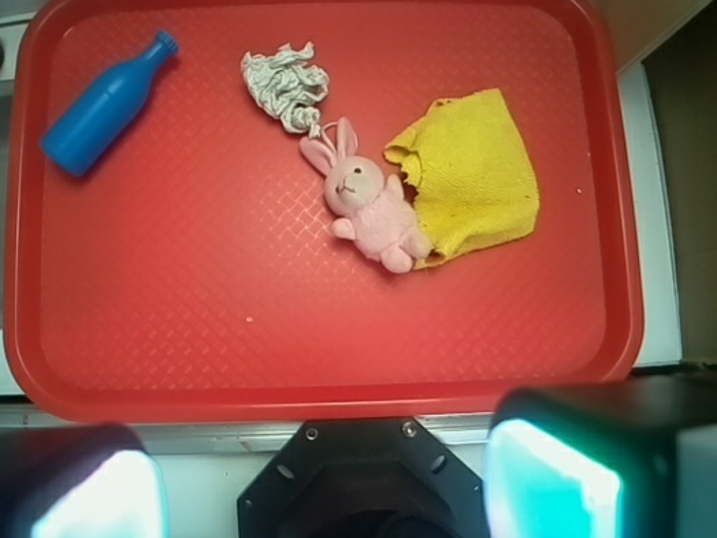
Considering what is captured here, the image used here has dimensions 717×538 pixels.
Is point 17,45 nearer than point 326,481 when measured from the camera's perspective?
No

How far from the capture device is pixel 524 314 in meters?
0.296

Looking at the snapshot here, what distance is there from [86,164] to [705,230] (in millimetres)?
402

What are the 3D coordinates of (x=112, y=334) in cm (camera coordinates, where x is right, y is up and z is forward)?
(-15.5, -4.1, 27.1)

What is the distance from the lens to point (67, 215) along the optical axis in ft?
0.915

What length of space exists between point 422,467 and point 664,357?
0.189m

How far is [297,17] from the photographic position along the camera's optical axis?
0.311 meters

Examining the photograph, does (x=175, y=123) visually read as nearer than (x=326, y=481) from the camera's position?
No

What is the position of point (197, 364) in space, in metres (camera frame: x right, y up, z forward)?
(-0.100, -0.060, 0.273)

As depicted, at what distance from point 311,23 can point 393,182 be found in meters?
0.134

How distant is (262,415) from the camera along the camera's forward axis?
26.4 cm

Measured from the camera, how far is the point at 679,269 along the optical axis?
315 millimetres

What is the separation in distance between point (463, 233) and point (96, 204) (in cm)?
23.3

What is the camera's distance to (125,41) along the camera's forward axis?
0.984ft

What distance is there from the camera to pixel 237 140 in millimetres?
295

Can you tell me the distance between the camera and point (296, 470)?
10.00 inches

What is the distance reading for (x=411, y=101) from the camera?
309mm

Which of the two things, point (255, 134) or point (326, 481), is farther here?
point (255, 134)

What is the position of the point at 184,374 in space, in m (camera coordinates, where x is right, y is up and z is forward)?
(-0.109, -0.066, 0.272)

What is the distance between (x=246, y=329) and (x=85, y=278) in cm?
11.0

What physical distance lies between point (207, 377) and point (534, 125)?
0.896 feet
